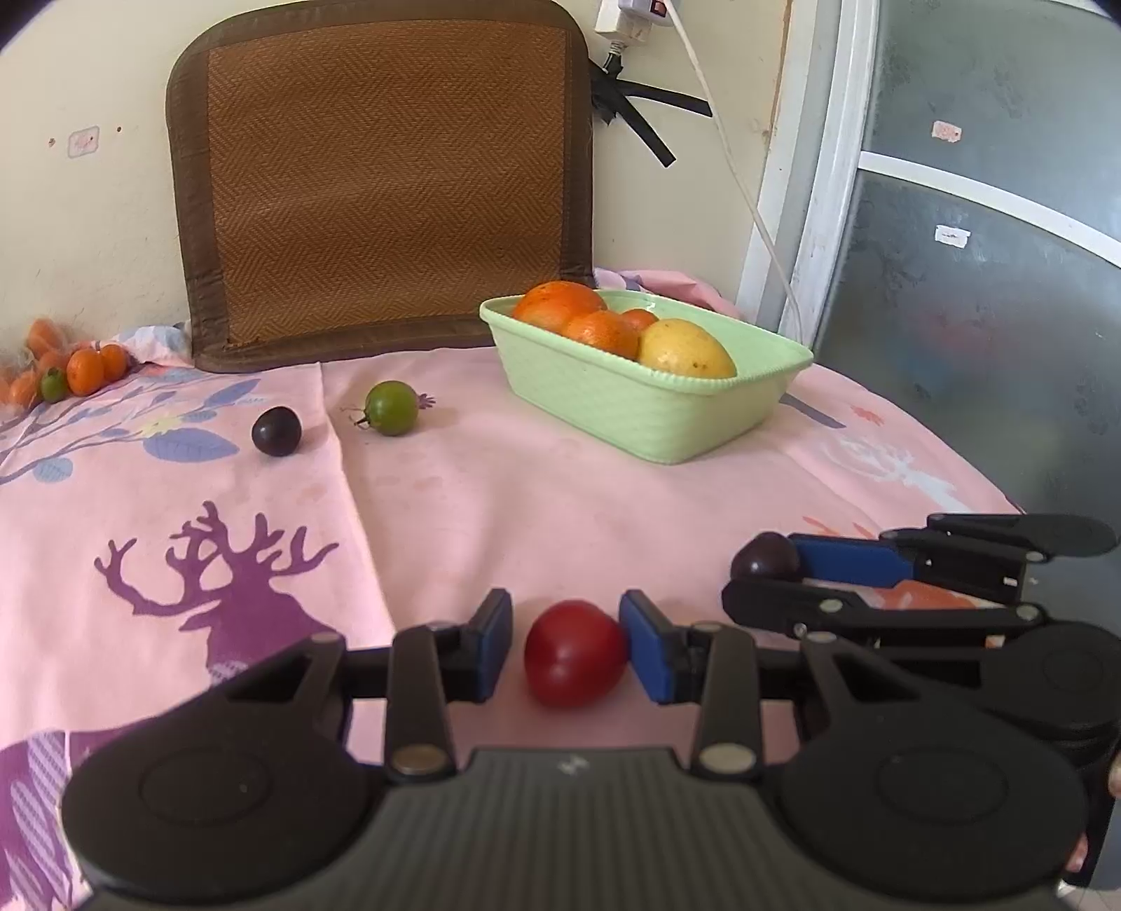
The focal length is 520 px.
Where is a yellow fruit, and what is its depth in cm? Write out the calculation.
Position in the image: (684, 347)
Endpoints: (640, 339), (731, 358)
Size in pixels = √((731 − 640)² + (358 − 339)²) = 93 px
Actual size ≈ 4.9 cm
Depth = focal length × actual size ÷ size in pixels = 520 × 4.9 ÷ 93 = 27.4 cm
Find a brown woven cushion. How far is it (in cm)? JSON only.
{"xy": [382, 161], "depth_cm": 36.6}
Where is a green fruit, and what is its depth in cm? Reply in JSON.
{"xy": [391, 408], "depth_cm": 25.1}
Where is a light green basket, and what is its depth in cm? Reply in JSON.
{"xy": [651, 400], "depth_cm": 23.8}
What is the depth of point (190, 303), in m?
0.35
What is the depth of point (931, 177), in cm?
37.8
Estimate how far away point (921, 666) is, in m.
0.10
